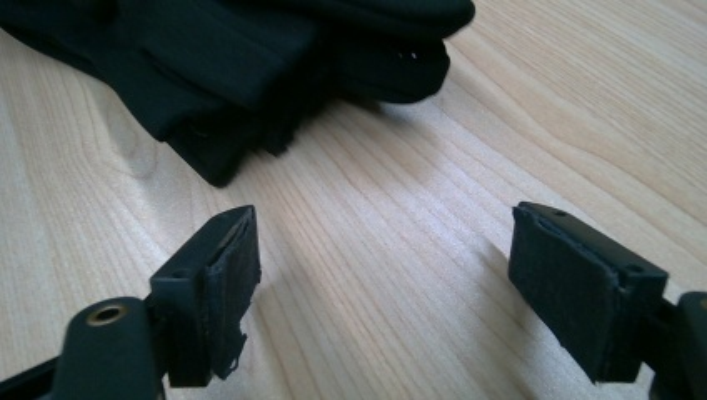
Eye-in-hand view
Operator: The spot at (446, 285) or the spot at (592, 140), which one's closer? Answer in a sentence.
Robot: The spot at (446, 285) is the nearer one.
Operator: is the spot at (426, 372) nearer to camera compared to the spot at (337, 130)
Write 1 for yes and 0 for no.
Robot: 1
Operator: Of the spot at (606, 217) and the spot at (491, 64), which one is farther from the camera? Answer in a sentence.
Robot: I'd go with the spot at (491, 64).
